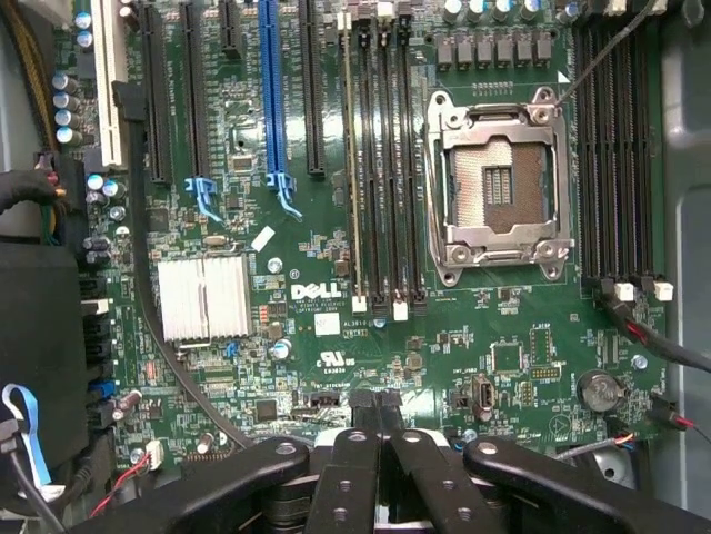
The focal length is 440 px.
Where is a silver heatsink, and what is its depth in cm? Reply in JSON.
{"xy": [203, 292], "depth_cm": 22.6}
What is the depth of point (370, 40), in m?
0.225
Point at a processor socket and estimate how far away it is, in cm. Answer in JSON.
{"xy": [497, 156], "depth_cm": 23.0}
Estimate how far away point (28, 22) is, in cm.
20.9
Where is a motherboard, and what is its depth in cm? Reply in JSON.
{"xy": [383, 211], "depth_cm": 23.2}
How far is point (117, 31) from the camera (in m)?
0.219
